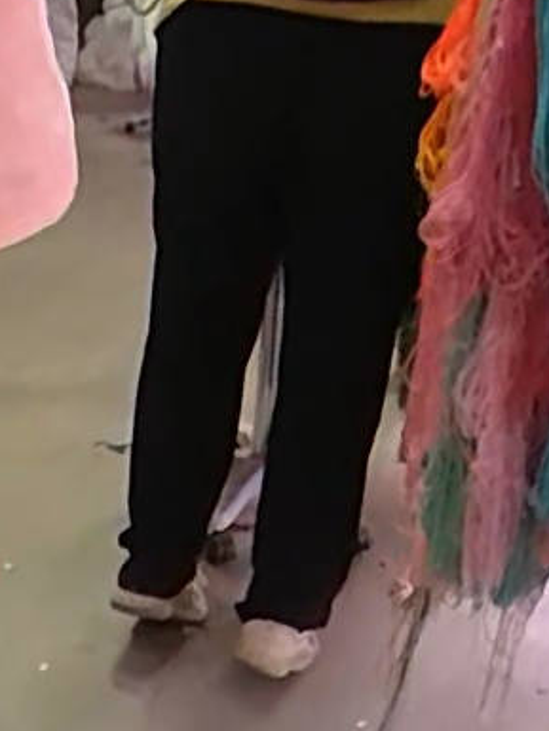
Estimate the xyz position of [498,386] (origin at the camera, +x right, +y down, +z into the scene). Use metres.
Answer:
(0.184, 0.017, 0.905)

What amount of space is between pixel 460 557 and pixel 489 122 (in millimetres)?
427

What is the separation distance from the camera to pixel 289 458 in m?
1.415

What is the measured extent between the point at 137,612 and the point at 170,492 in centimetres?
17.1

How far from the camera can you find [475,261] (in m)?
0.791

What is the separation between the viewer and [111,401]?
147.8 cm

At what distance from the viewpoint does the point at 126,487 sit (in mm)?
1527

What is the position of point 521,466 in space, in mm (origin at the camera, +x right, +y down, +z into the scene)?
(210, 86, 935)

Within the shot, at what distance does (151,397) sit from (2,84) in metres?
1.214

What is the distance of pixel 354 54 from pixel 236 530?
870 mm

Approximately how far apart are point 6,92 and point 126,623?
1.329 metres

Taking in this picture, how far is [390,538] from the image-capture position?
184.2 cm

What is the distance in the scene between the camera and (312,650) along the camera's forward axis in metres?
1.583

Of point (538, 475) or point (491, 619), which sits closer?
point (538, 475)

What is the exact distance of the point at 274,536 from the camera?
1433 mm

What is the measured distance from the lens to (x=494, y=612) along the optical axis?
3.364 feet

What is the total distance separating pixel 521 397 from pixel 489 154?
0.723 feet

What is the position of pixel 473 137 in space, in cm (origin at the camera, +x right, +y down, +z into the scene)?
(13.7, -15.5, 77.4)

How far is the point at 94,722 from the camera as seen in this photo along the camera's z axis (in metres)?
1.416
